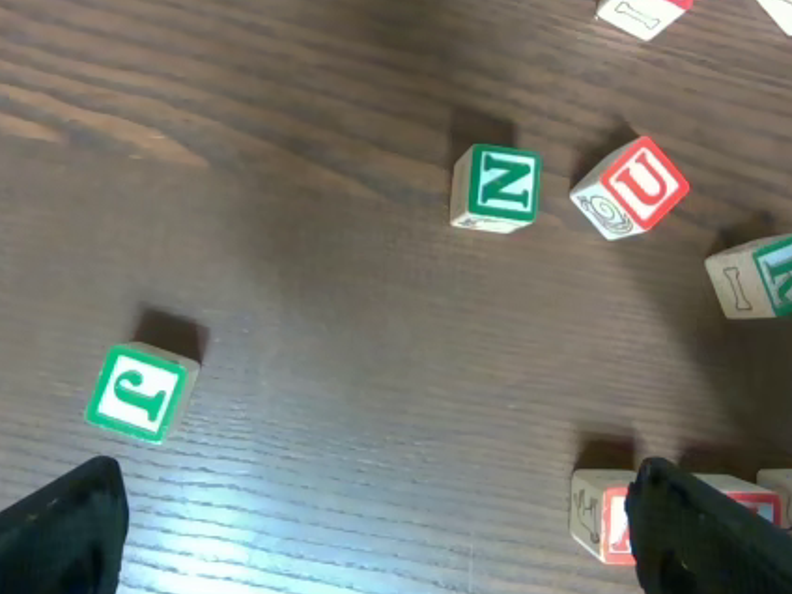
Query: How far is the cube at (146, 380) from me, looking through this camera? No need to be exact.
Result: About 223 millimetres.
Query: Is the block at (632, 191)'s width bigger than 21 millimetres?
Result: Yes.
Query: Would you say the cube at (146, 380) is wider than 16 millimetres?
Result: Yes.
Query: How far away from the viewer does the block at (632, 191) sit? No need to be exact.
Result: About 250 millimetres.
